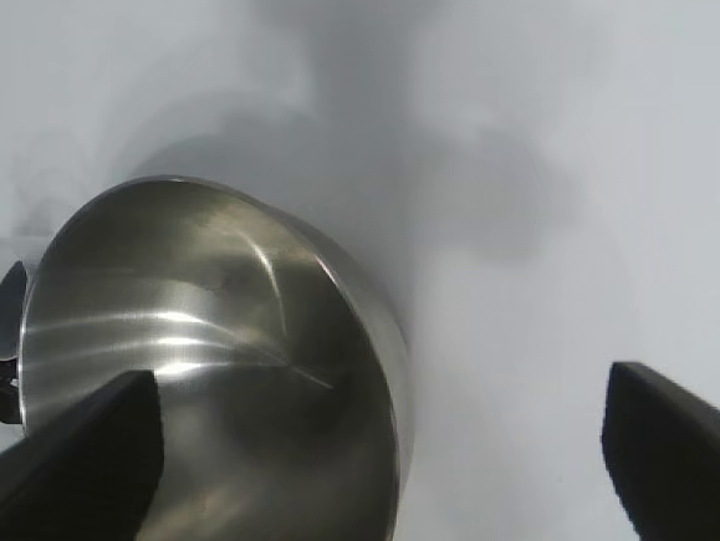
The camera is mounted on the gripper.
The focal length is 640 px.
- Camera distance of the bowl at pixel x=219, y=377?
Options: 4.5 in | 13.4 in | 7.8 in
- 13.4 in
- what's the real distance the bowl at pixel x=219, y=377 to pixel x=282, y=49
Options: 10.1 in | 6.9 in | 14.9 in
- 6.9 in
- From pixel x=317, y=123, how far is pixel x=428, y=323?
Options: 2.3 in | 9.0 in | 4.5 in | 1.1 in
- 4.5 in
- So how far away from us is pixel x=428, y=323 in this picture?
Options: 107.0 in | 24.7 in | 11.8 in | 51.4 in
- 11.8 in
